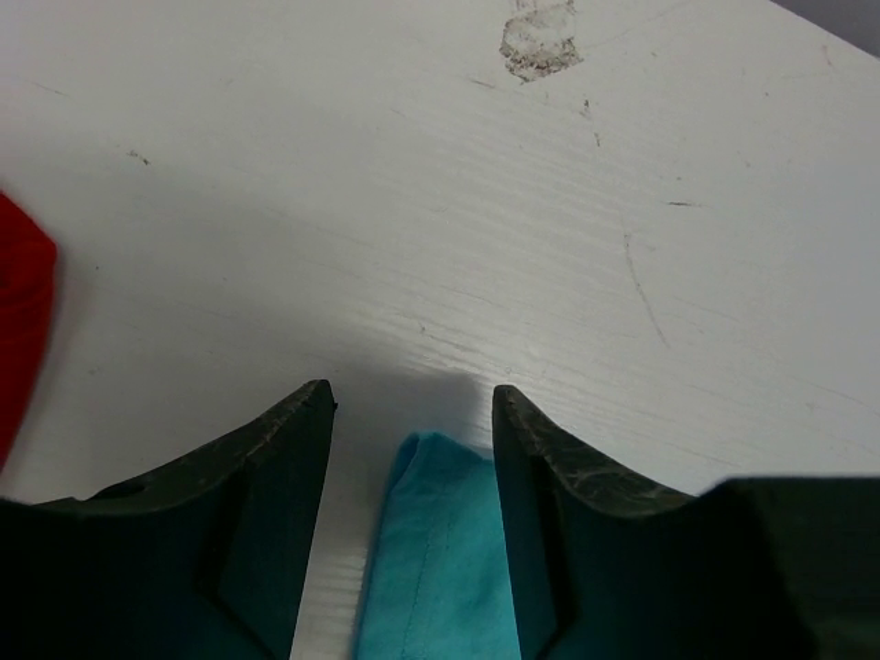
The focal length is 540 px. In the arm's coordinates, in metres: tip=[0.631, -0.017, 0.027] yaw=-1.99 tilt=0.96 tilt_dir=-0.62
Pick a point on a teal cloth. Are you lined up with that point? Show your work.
Teal cloth: at (437, 601)
Spot straight below the gripper: (404, 394)
Error right in the image ≈ 0.010 m
Error up in the image ≈ -0.062 m
Image right, in the arm's axes = (cos(yaw), sin(yaw)) = (cos(-1.99), sin(-1.99)) = (-0.407, -0.913)
Image up, in the arm's axes = (-sin(yaw), cos(yaw)) = (0.913, -0.407)
Move = error right * image right + error up * image up = 0.010 * (-0.407, -0.913) + (-0.062) * (0.913, -0.407) = (-0.061, 0.016) m
Goal = tip + move = (0.631, -0.017) + (-0.061, 0.016) = (0.570, -0.001) m
Length of the move = sqrt((-0.061)^2 + 0.016^2) = 0.063 m
Lined up (within 0.02 m)? 0.063 >= 0.02, so no
